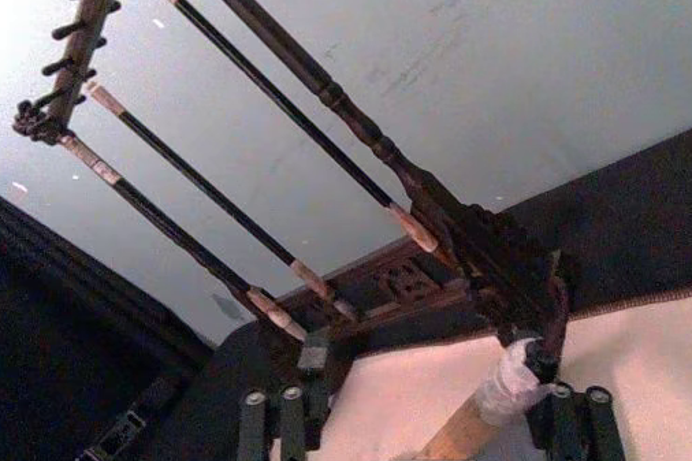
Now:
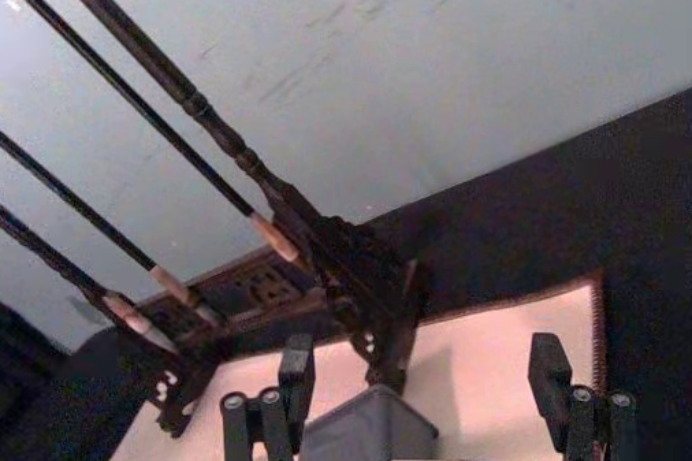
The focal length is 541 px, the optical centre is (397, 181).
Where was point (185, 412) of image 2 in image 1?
[326, 404]
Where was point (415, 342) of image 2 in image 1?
[565, 337]
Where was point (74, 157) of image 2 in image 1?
[214, 162]
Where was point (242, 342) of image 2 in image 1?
[379, 337]
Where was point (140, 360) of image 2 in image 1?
[280, 353]
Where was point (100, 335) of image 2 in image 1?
[243, 330]
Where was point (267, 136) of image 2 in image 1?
[393, 129]
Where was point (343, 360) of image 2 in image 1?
[491, 355]
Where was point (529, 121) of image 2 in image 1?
[682, 92]
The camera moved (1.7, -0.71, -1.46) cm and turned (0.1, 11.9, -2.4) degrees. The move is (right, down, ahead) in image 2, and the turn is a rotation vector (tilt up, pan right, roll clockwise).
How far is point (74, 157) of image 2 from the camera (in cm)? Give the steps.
In image 1: (214, 162)
Lens distortion: small
Corrected for the turn = (214, 162) rotated by (-0.1, -11.9, 2.4) degrees = (78, 150)
Shift in y = 150 - 157 = -7 px, too small to triangulate
Depth by eye ~ 62.2 cm
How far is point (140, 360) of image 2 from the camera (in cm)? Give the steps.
In image 1: (280, 353)
Lens distortion: small
Corrected for the turn = (280, 353) rotated by (-0.1, -11.9, 2.4) degrees = (147, 359)
Shift in x = 147 - 140 = 7 px, too small to triangulate
Depth by eye ~ 46.7 cm
